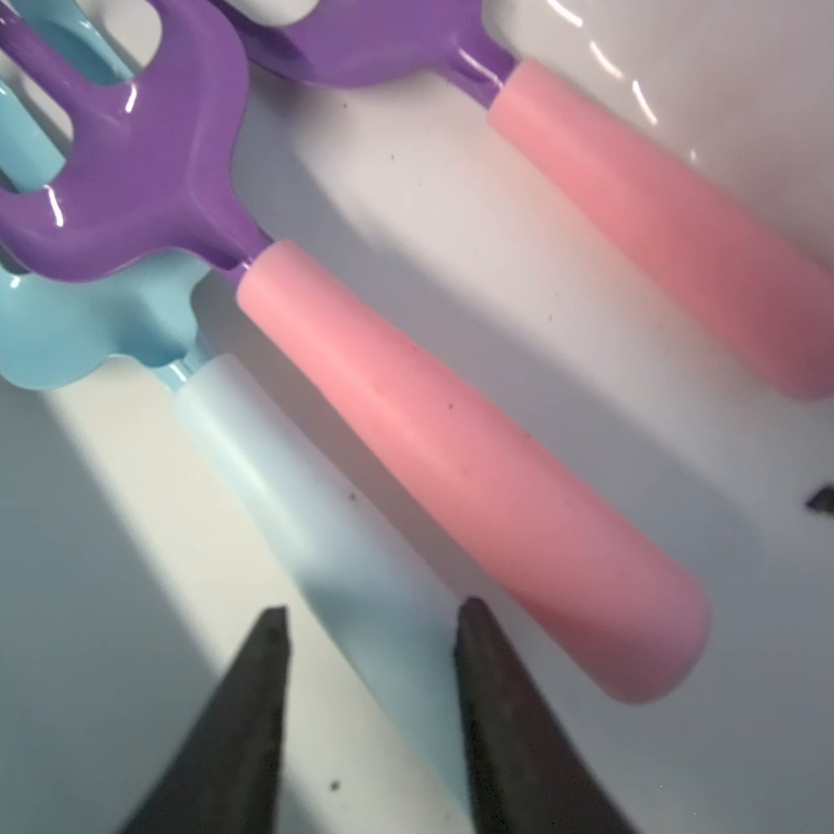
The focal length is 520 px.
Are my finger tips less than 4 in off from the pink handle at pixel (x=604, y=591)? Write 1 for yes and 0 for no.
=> 1
